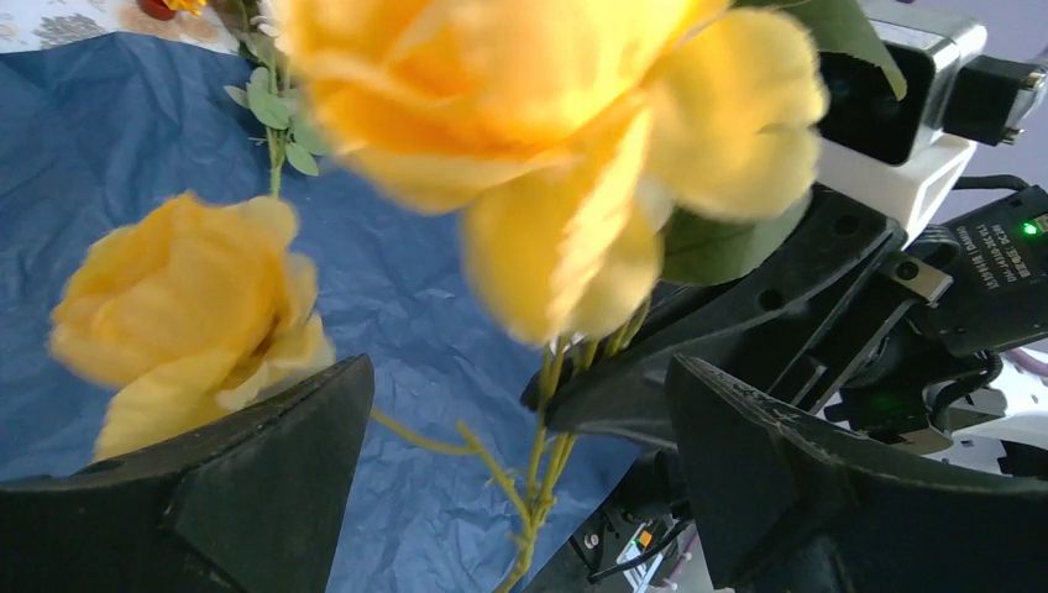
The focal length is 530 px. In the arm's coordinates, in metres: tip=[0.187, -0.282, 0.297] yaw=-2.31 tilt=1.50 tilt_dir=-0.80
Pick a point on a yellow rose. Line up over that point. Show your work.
Yellow rose: pixel (187, 324)
Where the gripper would land: (518, 369)
Error right in the image ≈ -0.079 m
Error up in the image ≈ -0.006 m, ignoring height (the point only appears above the landing spot because of the viewpoint)
Image right, in the arm's axes = (cos(yaw), sin(yaw)) = (cos(-2.31), sin(-2.31)) = (-0.674, -0.739)
Image up, in the arm's axes = (-sin(yaw), cos(yaw)) = (0.739, -0.674)
Move = error right × image right + error up × image up = -0.079 × (-0.674, -0.739) + (-0.006) × (0.739, -0.674) = (0.049, 0.062) m
Target = tip + move = (0.187, -0.282) + (0.049, 0.062) = (0.236, -0.220) m
Length of the move = √(0.049² + 0.062²) = 0.079 m
Lined up before moving (within 0.02 m)? 0.079 ≥ 0.02, so no
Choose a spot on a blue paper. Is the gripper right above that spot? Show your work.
Blue paper: pixel (125, 130)
Where the gripper would land: (518, 369)
Error right in the image ≈ -0.152 m
Error up in the image ≈ 0.242 m
Image right, in the arm's axes = (cos(yaw), sin(yaw)) = (cos(-2.31), sin(-2.31)) = (-0.674, -0.739)
Image up, in the arm's axes = (-sin(yaw), cos(yaw)) = (0.739, -0.674)
Move = error right × image right + error up × image up = -0.152 × (-0.674, -0.739) + 0.242 × (0.739, -0.674) = (0.281, -0.051) m
Target = tip + move = (0.187, -0.282) + (0.281, -0.051) = (0.468, -0.333) m
Length of the move = √(0.281² + (-0.051)²) = 0.286 m
Lined up (within 0.02 m)? 0.286 ≥ 0.02, so no
